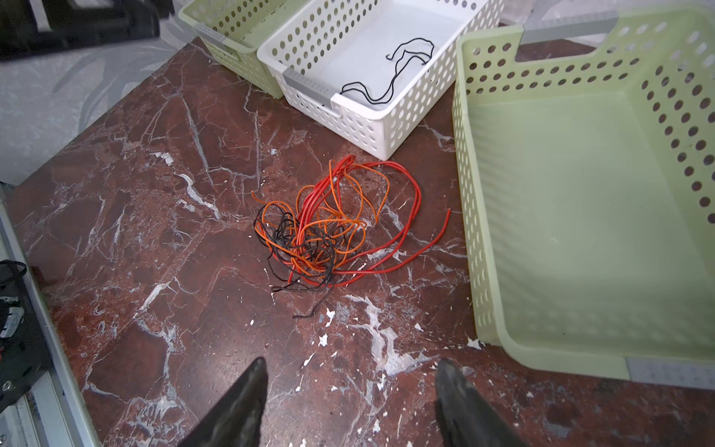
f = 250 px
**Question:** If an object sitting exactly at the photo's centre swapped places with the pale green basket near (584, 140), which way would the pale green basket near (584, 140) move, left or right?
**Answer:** Left

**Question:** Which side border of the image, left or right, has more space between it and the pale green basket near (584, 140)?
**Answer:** Left

